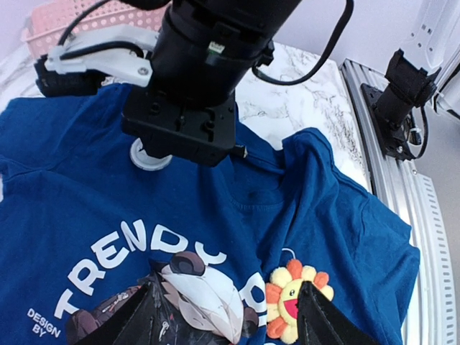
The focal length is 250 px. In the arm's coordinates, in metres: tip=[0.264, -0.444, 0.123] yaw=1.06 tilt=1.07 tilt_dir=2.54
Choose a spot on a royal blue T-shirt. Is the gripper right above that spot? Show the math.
Royal blue T-shirt: pixel (90, 221)
Spot straight below the gripper: (211, 305)
Offset right in the image ≈ -0.110 m
Offset up in the image ≈ 0.063 m
Image right, in the arm's axes = (cos(yaw), sin(yaw)) = (cos(1.06), sin(1.06)) = (0.489, 0.872)
Image up, in the arm's axes = (-sin(yaw), cos(yaw)) = (-0.872, 0.489)
Move = offset right * image right + offset up * image up = -0.110 * (0.489, 0.872) + 0.063 * (-0.872, 0.489) = (-0.109, -0.065) m
Target = tip + move = (0.264, -0.444) + (-0.109, -0.065) = (0.155, -0.509) m
Distance to move = sqrt((-0.109)^2 + (-0.065)^2) = 0.127 m
Lined up (within 0.02 m)? 0.127 >= 0.02, so no
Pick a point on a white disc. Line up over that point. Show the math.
White disc: pixel (146, 164)
Spot straight below the gripper: (211, 305)
Offset right in the image ≈ -0.064 m
Offset up in the image ≈ 0.119 m
Image right, in the arm's axes = (cos(yaw), sin(yaw)) = (cos(1.06), sin(1.06)) = (0.489, 0.872)
Image up, in the arm's axes = (-sin(yaw), cos(yaw)) = (-0.872, 0.489)
Move = offset right * image right + offset up * image up = -0.064 * (0.489, 0.872) + 0.119 * (-0.872, 0.489) = (-0.135, 0.002) m
Target = tip + move = (0.264, -0.444) + (-0.135, 0.002) = (0.129, -0.442) m
Distance to move = sqrt((-0.135)^2 + 0.002^2) = 0.135 m
Lined up already (within 0.02 m)? 0.135 >= 0.02, so no
